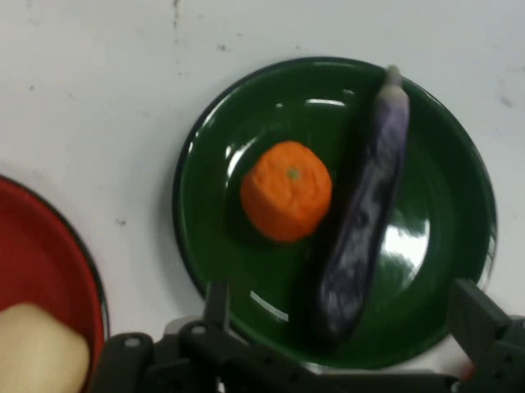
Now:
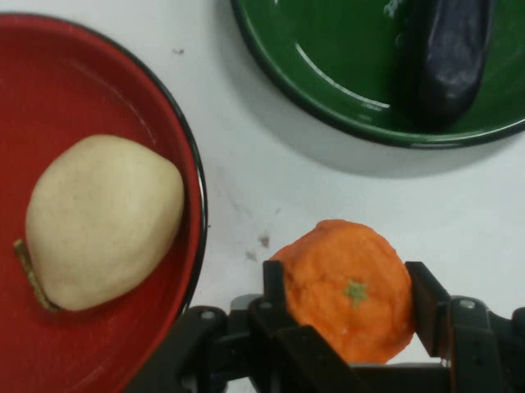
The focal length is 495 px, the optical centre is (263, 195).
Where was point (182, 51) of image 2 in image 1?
[125, 221]
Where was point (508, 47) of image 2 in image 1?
[394, 278]
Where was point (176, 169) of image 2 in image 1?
[84, 343]
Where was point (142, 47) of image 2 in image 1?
[90, 210]
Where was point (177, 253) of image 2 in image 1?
out of view
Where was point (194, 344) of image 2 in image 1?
on the gripper
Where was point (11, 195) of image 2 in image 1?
out of view
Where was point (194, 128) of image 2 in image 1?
[118, 294]
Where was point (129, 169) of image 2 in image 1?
[40, 350]
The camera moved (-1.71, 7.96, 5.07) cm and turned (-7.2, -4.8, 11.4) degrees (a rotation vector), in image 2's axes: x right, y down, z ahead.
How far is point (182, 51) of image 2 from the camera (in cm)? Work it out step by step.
In image 1: (125, 221)
Lens distortion: small
With the camera's turn undone = (125, 221) rotated by (7.2, 4.8, -11.4) degrees = (170, 181)
Shift in y = 181 − 51 = 130 px
Pixels from centre = 181 − 195 = -14 px
Depth = (focal length × move down − pixels from centre × move ahead) ÷ shift = (495 × 7.96 − (-14) × 5.07) ÷ 130 = (3940.2 − (-70.98)) ÷ 130 = 4011.18 ÷ 130 = 30.9 cm
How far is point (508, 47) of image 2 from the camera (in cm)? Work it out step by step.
In image 1: (394, 278)
Lens distortion: small
With the camera's turn undone = (394, 278) rotated by (7.2, 4.8, -11.4) degrees = (446, 185)
Shift in y = 185 − 47 = 138 px
Pixels from centre = 185 − 195 = -10 px
Depth = (focal length × move down − pixels from centre × move ahead) ÷ shift = (495 × 7.96 − (-10) × 5.07) ÷ 138 = (3940.2 − (-50.7)) ÷ 138 = 3990.9 ÷ 138 = 28.9 cm
